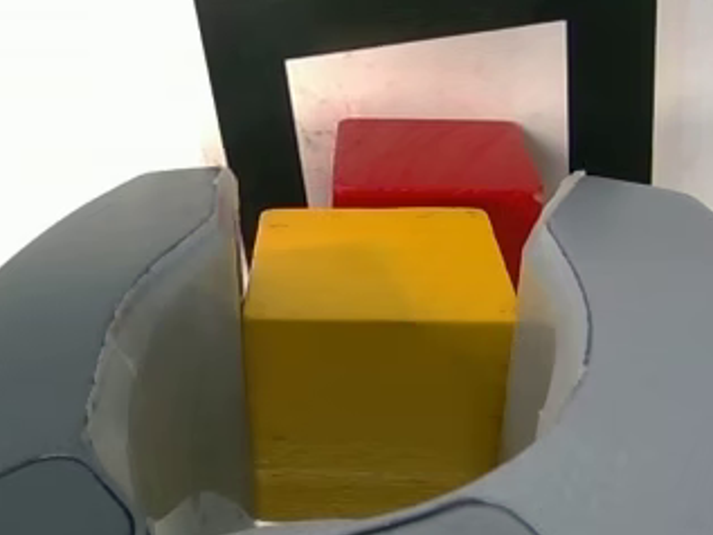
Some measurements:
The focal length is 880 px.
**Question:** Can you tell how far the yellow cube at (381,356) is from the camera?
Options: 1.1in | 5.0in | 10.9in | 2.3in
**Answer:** 5.0in

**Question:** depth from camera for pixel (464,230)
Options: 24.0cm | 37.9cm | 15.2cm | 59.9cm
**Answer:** 15.2cm

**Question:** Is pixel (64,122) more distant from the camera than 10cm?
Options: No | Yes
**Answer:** Yes

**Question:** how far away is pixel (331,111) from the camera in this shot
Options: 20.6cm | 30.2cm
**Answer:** 20.6cm

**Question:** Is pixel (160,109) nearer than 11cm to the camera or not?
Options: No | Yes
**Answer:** No

